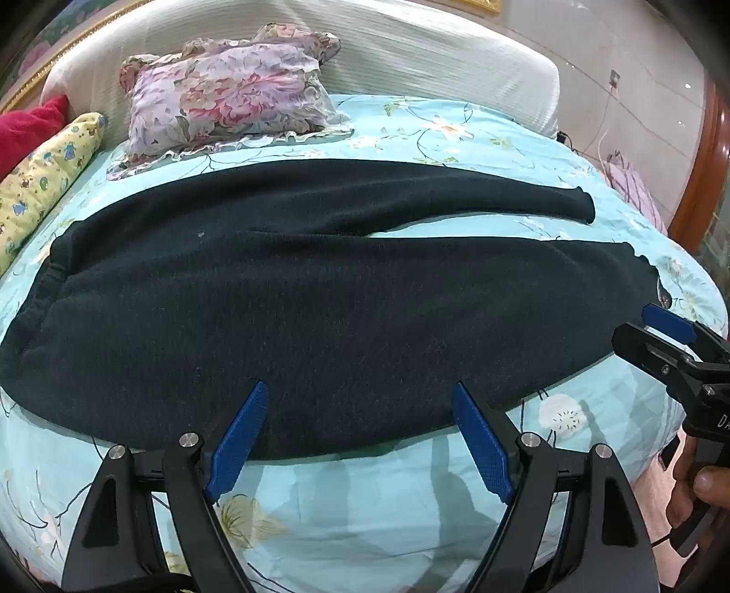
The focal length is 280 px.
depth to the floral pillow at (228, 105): 13.1 inches.
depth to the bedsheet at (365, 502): 3.8 inches.
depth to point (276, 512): 3.6 inches.
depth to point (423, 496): 3.9 inches.
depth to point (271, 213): 8.7 inches.
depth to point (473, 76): 18.9 inches.
